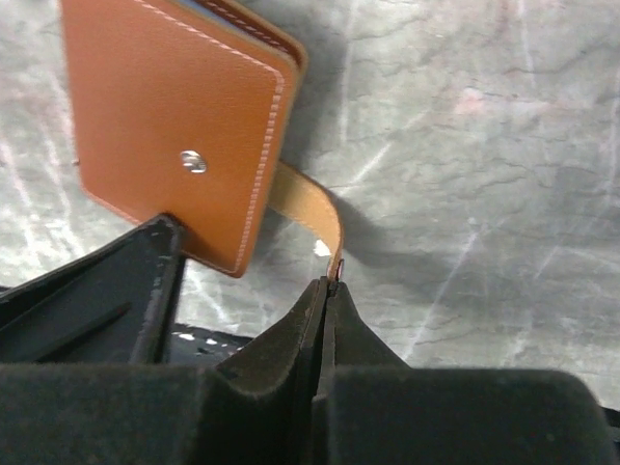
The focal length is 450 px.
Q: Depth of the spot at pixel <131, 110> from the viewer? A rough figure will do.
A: 14 centimeters
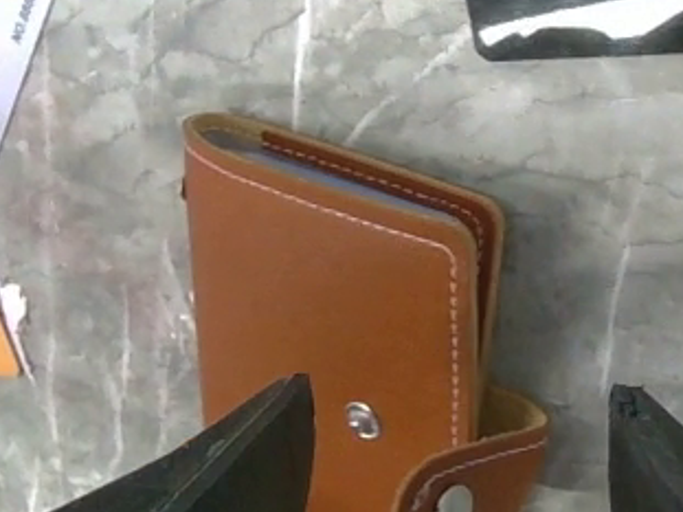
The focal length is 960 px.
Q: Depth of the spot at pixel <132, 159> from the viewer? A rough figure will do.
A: 24 centimeters
